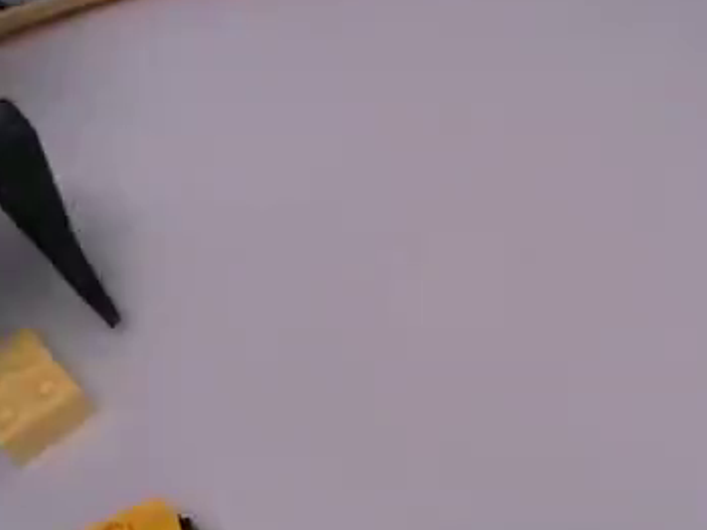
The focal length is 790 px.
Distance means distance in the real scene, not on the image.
The straight-line distance between the spot at pixel x=250, y=283 and the spot at pixel x=558, y=508 is 154 mm.
The range from the camera to the spot at pixel x=462, y=154 is 373 mm.
Looking at the spot at pixel x=250, y=283 and the spot at pixel x=174, y=111, the one further back is the spot at pixel x=174, y=111.
